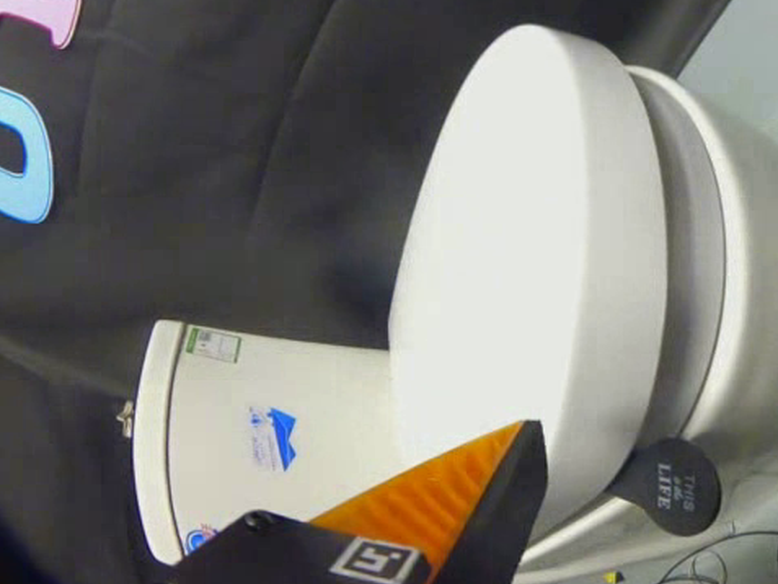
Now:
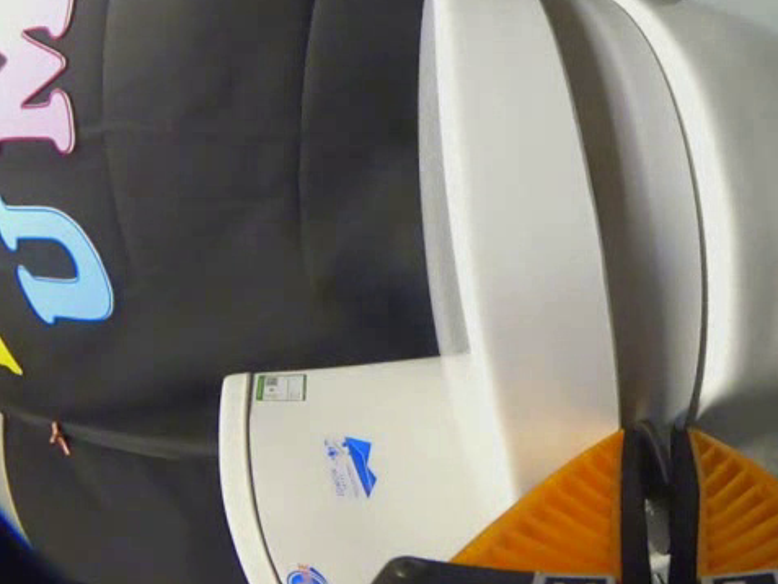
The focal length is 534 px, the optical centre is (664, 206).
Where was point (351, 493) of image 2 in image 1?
[268, 464]
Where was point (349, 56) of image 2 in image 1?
[359, 42]
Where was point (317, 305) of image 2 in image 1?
[245, 271]
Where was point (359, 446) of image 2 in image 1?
[284, 419]
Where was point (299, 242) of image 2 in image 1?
[249, 206]
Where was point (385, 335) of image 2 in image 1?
[312, 317]
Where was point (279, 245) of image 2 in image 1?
[230, 204]
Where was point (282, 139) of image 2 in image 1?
[268, 103]
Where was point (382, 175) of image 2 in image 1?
[349, 163]
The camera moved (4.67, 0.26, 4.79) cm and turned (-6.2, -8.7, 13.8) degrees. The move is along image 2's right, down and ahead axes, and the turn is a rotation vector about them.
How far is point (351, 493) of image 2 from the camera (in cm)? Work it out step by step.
Same point in image 1: (268, 464)
Lens distortion: too large to triangulate
Estimated depth ≈ 35.6 cm
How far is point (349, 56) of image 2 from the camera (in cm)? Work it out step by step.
Same point in image 1: (359, 42)
Lens distortion: too large to triangulate
Estimated depth ≈ 64.1 cm
